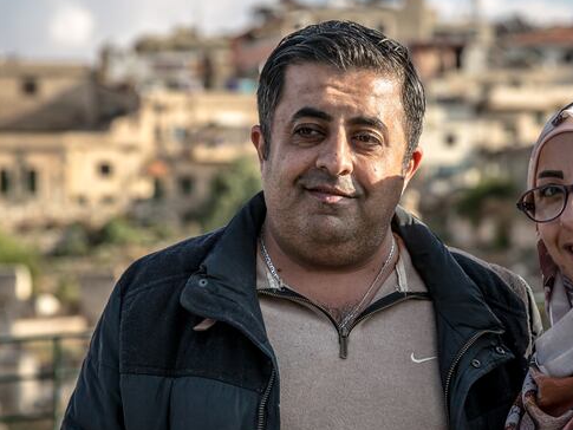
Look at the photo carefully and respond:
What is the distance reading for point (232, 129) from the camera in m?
41.9

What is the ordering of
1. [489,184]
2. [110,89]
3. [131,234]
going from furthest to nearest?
[110,89] → [131,234] → [489,184]

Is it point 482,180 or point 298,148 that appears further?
point 482,180

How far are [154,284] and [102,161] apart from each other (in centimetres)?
3962

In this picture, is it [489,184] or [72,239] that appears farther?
[72,239]

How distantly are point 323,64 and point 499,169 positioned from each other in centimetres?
3249

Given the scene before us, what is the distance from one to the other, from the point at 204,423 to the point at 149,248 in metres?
27.8

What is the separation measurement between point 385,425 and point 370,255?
0.51 meters

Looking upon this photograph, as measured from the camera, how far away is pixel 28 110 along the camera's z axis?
49.4m

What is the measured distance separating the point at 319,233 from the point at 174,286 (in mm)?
441

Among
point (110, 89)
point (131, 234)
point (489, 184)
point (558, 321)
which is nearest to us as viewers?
point (558, 321)

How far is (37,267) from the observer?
26.6 metres

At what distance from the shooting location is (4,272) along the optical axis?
57.4ft

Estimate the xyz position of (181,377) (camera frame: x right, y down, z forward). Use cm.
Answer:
(-28, 44, 254)

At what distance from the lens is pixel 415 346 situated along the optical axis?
2.70 meters

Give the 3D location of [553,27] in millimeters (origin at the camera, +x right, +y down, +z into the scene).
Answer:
(15426, -10829, 53773)

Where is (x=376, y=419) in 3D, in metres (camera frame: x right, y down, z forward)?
(0.25, 0.57, 2.58)

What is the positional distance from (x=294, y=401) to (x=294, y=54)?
974 mm

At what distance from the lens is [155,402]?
2.52 meters

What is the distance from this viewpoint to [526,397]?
2420 millimetres

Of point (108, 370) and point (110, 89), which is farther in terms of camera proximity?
point (110, 89)

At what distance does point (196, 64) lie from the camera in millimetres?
49323

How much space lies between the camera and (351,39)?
106 inches
